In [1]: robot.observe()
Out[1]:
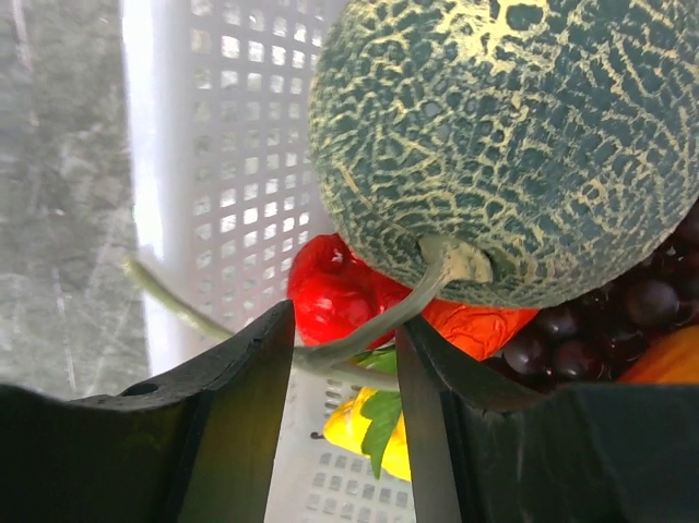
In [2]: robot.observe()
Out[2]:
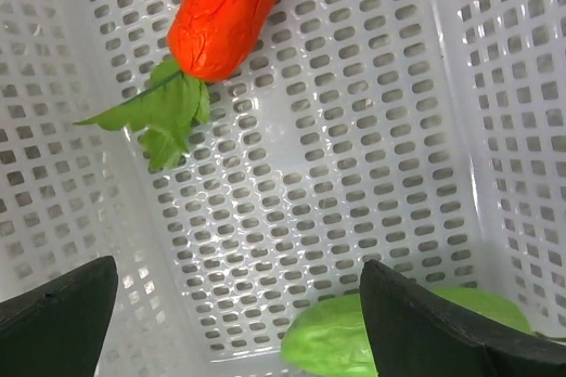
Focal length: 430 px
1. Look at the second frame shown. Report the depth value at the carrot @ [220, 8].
about 19.6 cm
